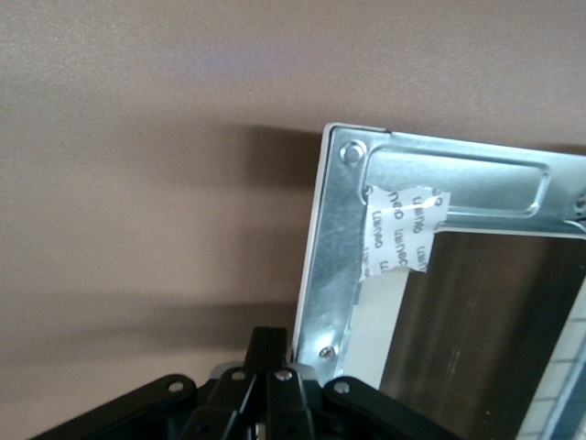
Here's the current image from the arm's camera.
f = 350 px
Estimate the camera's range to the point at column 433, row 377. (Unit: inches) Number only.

6.7

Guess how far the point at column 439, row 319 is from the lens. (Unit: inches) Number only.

6.2

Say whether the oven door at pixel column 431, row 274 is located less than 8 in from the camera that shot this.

yes

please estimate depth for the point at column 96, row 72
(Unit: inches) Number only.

5.0

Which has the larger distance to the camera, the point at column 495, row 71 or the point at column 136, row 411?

point at column 495, row 71

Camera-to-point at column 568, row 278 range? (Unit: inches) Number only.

6.1

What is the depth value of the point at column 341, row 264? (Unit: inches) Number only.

4.9

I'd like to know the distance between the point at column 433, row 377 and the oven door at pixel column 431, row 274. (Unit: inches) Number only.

2.3

